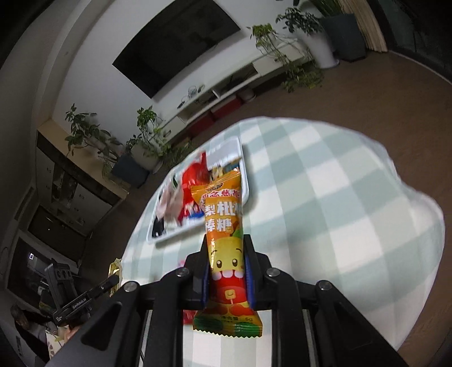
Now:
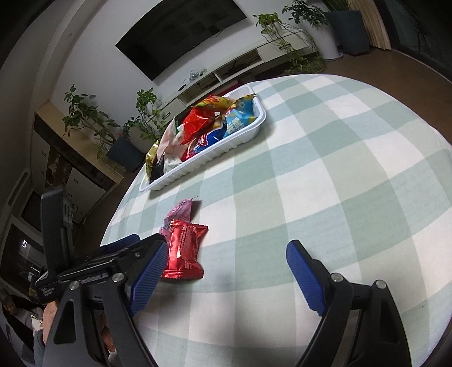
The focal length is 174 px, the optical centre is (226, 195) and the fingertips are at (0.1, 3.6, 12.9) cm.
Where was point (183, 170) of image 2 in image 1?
[181, 232]
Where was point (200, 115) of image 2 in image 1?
[194, 181]
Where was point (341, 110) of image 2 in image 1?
[321, 185]
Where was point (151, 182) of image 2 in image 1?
[155, 236]
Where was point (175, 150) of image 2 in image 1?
[173, 211]
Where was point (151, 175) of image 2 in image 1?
[155, 227]
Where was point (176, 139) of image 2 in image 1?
[173, 199]
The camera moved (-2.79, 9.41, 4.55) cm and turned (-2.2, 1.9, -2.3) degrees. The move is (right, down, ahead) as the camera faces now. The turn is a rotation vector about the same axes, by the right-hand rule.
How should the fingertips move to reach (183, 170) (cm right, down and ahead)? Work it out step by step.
In image 1: (181, 232)
Lens distortion: small
With the camera's turn undone = (181, 232) rotated by (2.2, -1.9, 2.3) degrees = (174, 223)
Disparity in y = 223 - 170 = 53 px
Pixels from centre = 223 - 195 = 28 px
Depth = (focal length * move down - pixels from centre * move ahead) / disparity = (174 * 9.41 - 28 * 4.55) / 53 = (1637.34 - 127.4) / 53 = 1509.94 / 53 = 28.5 cm
Right of the camera ~ -7.3 cm
Down from the camera ~ -4.2 cm
From the fingertips = (right, down, depth) - fingertips = (-7.3, -4.2, 28.5) - (0.1, 3.6, 12.9) = (-7.4, -7.8, 15.6) cm
Between the fingers? no
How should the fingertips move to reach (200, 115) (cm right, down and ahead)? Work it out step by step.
In image 1: (194, 181)
Lens distortion: too large to triangulate
Estimated depth ~ 27.2 cm
Right of the camera ~ -4.4 cm
Down from the camera ~ -13.6 cm
From the fingertips = (right, down, depth) - fingertips = (-4.4, -13.6, 27.2) - (0.1, 3.6, 12.9) = (-4.5, -17.2, 14.3) cm
Between the fingers? no
